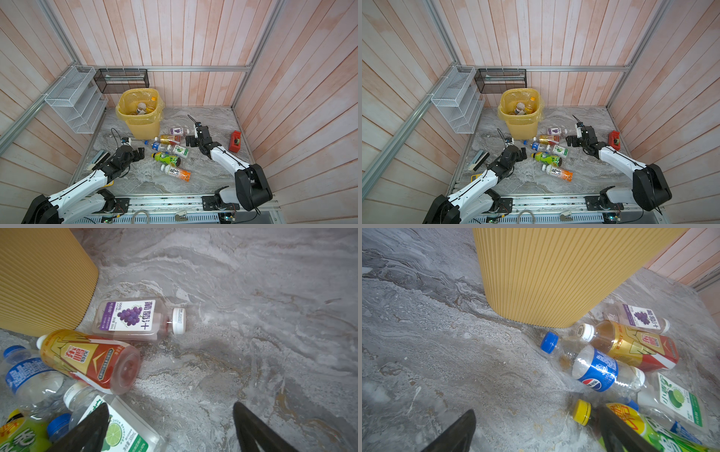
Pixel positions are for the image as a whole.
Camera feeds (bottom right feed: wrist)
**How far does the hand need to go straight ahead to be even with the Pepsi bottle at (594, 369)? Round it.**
8 centimeters.

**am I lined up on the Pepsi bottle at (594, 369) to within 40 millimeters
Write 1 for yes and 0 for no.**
0

